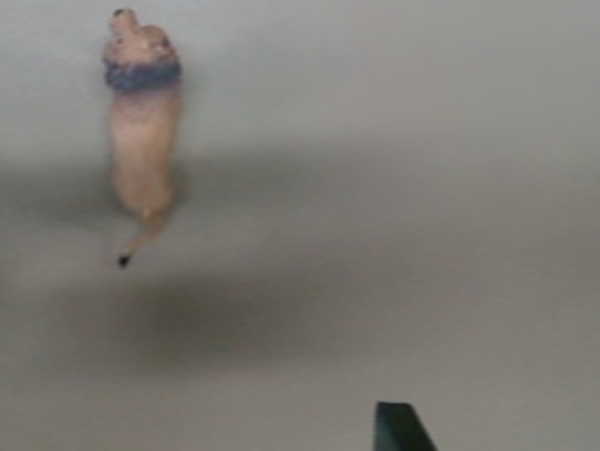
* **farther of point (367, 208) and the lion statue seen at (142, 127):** point (367, 208)
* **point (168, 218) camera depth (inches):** 14.5
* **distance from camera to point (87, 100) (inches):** 13.6
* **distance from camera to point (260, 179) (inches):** 14.7
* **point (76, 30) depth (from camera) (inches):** 13.2
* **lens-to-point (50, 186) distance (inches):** 13.9
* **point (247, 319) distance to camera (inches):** 15.4
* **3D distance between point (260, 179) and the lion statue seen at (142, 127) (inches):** 3.5
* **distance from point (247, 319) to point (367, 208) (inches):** 3.4
